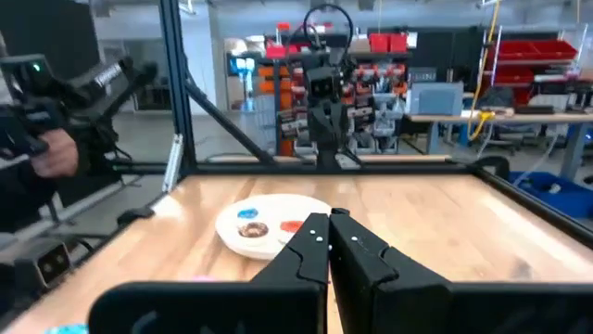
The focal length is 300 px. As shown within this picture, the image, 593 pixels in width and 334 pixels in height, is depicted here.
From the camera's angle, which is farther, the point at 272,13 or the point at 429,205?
the point at 272,13

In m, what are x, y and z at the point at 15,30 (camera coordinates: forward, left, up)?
(2.022, 1.928, 0.944)

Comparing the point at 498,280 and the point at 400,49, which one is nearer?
the point at 498,280

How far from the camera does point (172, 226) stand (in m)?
0.511

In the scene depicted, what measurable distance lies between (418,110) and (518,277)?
2.115 m

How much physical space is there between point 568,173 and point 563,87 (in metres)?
0.981

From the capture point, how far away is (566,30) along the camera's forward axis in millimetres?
4215

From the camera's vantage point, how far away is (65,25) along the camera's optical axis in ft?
7.926

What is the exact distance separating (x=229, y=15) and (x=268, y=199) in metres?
4.740

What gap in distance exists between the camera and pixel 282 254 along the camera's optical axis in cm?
7.0

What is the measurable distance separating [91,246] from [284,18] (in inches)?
185.58

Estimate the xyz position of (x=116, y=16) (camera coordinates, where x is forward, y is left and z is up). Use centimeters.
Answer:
(428.2, 263.7, 220.8)

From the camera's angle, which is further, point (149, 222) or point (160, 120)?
point (160, 120)

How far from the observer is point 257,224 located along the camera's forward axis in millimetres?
480

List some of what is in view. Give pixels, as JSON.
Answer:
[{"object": "person", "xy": [61, 155]}]

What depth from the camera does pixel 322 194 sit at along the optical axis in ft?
2.099

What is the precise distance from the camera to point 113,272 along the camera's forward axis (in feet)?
1.294

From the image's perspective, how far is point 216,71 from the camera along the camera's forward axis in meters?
4.749
